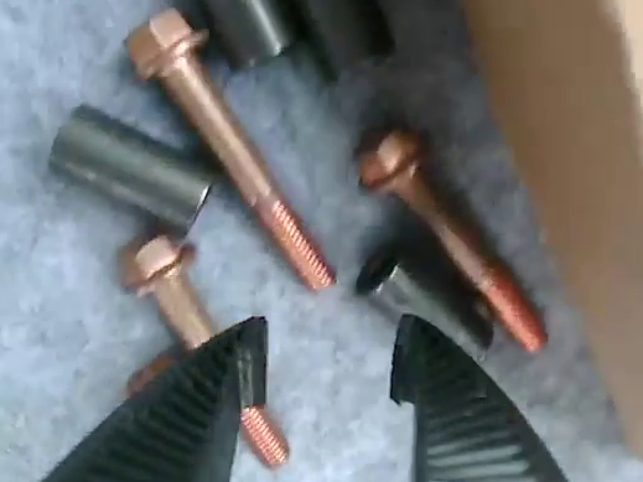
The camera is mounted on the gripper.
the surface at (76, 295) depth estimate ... 14.1 cm
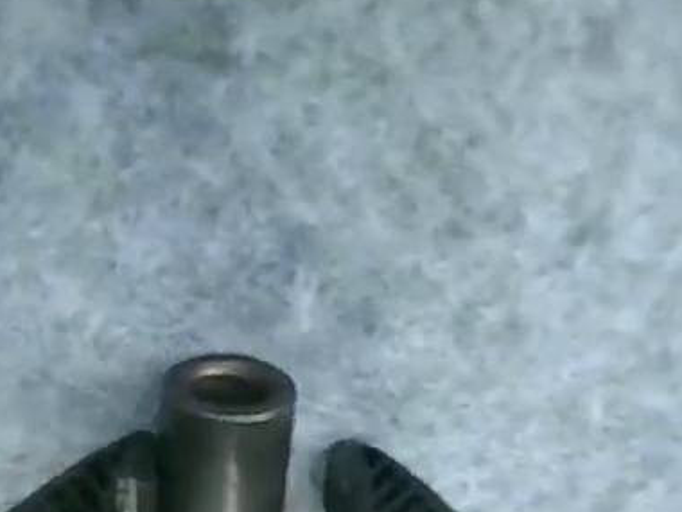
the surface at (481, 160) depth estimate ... 10.6 cm
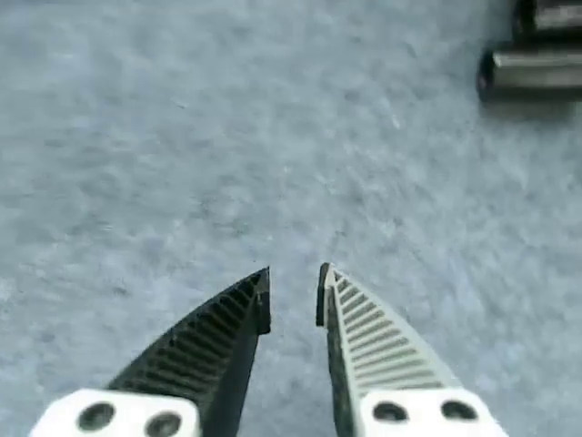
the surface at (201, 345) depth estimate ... 9.3 cm
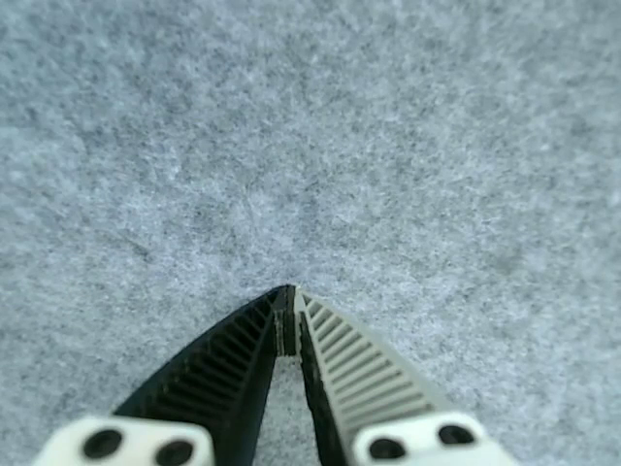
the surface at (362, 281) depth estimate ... 13.7 cm
